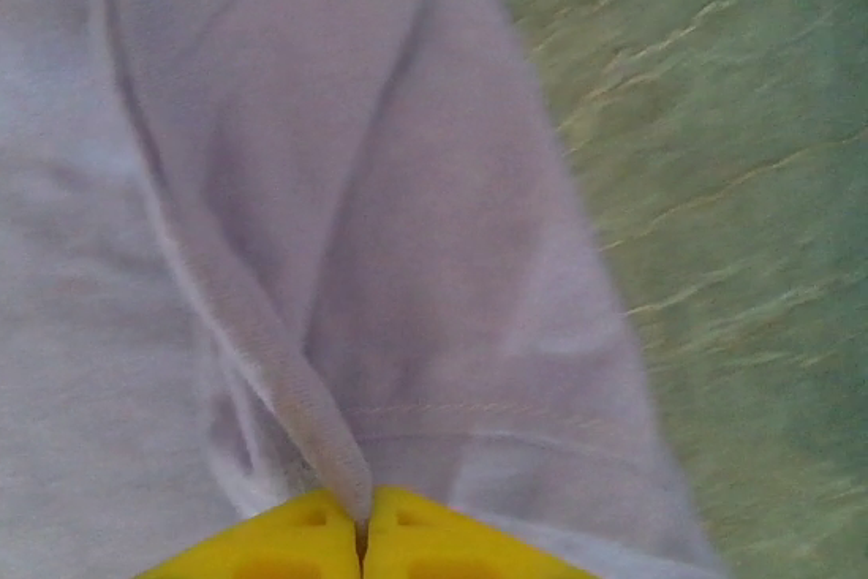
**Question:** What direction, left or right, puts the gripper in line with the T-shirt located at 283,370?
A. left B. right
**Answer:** A

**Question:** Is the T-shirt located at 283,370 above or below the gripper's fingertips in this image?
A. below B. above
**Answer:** B

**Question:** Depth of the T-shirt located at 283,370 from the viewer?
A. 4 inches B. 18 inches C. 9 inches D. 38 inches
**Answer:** A

